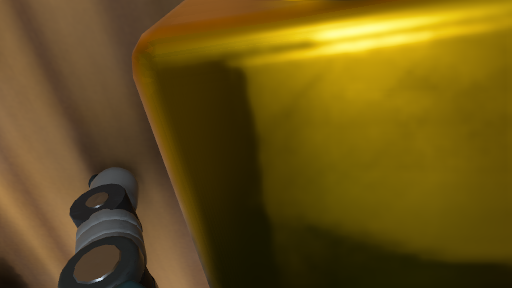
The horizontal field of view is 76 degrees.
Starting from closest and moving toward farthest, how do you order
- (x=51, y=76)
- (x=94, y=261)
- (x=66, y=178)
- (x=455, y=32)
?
1. (x=455, y=32)
2. (x=94, y=261)
3. (x=51, y=76)
4. (x=66, y=178)

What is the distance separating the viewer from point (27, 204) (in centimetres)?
16.4

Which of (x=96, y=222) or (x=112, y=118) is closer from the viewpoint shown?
(x=96, y=222)

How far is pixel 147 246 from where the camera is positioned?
179 mm

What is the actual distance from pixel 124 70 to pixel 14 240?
0.408 ft

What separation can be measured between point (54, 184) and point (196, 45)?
0.165m

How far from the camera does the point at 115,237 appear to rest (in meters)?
0.104

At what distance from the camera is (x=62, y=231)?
0.174 meters

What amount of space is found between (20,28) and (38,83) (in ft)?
0.069

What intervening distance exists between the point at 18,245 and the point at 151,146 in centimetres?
10.6

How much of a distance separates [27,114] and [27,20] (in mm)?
40

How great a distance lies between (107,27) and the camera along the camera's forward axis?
0.119m

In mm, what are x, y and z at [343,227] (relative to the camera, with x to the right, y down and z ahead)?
(8, 8, 30)

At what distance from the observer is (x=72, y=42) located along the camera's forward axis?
0.122 m

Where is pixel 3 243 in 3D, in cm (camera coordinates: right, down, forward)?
(-13.7, 5.4, 18.0)

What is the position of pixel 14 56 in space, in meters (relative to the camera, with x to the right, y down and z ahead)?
(-0.091, -0.033, 0.125)

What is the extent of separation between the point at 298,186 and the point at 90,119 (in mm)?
133

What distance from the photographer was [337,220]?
0.098 ft

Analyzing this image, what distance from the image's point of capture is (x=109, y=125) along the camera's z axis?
14.0 centimetres

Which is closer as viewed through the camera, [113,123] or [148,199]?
[113,123]

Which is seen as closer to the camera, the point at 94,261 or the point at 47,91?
the point at 94,261

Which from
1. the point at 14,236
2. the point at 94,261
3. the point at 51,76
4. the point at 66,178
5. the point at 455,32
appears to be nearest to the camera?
the point at 455,32

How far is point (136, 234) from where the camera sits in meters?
0.115
